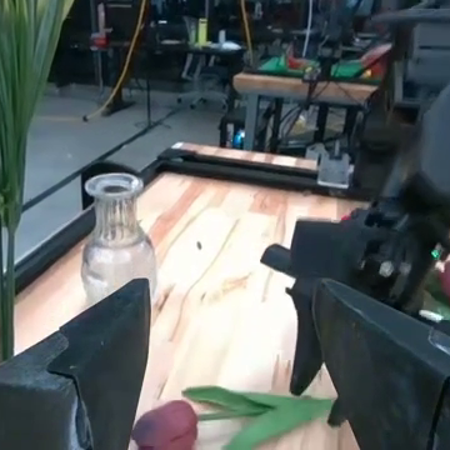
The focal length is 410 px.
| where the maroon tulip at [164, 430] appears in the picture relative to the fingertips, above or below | below |
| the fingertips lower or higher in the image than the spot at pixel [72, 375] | higher |
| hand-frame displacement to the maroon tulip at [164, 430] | left: 1 inch, down: 6 inches, forward: 4 inches |
